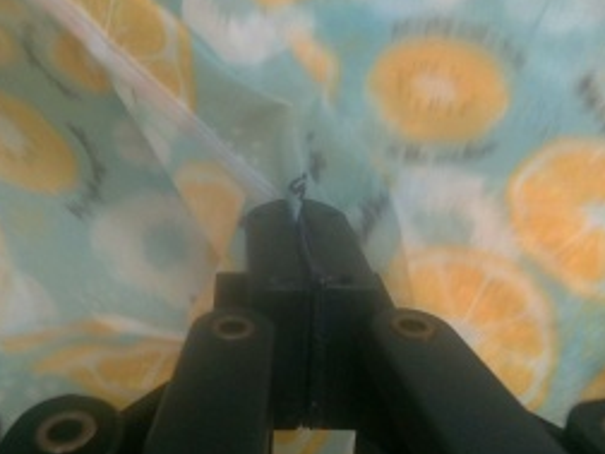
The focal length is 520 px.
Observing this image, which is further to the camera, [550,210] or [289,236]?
[550,210]

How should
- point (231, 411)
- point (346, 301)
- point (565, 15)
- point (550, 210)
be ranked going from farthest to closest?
1. point (565, 15)
2. point (550, 210)
3. point (346, 301)
4. point (231, 411)

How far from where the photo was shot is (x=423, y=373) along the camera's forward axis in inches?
2.52

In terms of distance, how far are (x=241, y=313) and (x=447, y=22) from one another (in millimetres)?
152

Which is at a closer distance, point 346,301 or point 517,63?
point 346,301

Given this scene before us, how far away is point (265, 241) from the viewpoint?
94 mm

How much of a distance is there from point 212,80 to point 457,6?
0.323ft

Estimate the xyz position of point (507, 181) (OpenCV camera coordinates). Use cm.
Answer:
(5.7, -1.3, 15.4)

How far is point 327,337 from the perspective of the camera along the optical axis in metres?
0.081

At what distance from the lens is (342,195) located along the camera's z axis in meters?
0.140

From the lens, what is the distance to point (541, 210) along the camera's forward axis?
5.82 inches

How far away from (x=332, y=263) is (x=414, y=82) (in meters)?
0.106

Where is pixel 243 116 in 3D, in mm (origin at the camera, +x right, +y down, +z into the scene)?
(-17, -31, 146)

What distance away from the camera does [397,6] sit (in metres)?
0.194

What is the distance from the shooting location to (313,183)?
0.459ft

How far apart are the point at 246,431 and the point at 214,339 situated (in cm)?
1.6

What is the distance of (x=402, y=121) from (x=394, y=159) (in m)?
0.016

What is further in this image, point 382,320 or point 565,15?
point 565,15

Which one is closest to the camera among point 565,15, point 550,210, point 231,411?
point 231,411

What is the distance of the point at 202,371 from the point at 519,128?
0.133 metres

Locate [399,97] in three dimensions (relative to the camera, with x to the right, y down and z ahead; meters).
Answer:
(0.031, -0.042, 0.171)

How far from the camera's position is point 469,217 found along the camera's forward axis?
0.492 ft

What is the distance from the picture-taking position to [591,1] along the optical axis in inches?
7.21
